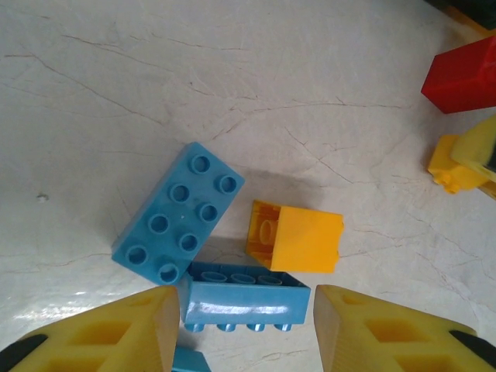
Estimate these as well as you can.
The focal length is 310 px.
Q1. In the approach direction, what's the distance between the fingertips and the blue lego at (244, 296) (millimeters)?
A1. 36 millimeters

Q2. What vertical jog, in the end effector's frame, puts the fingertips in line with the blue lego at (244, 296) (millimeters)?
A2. 35 millimeters down

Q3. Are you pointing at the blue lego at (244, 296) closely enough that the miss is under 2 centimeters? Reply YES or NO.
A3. NO

